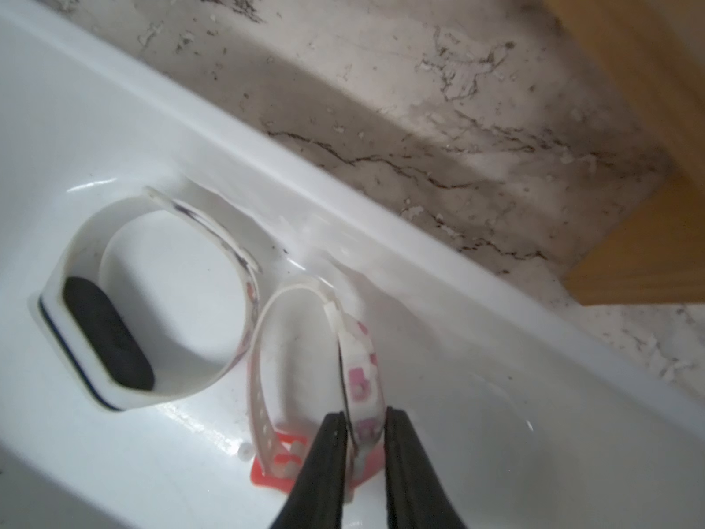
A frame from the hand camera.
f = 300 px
**From the camera's point of view, is the point at (510, 181) more than 30 cm away? True or false?**
False.

**The point at (94, 390) and the point at (513, 196): which is further from the camera?**
point at (513, 196)

**How far is the point at (319, 48) from me, looking through this camera, in cm? Leave out the unit.**
12.4

**Can you tell how far the point at (191, 326) is from the camera, in cm? Leave out the unit.**
10.9

**What depth does the camera see the point at (472, 39) at, in cm? Leave out the unit.**
12.5

**Can you tell if the point at (574, 199) is more than 20 cm away from the camera? True or false?**
False.

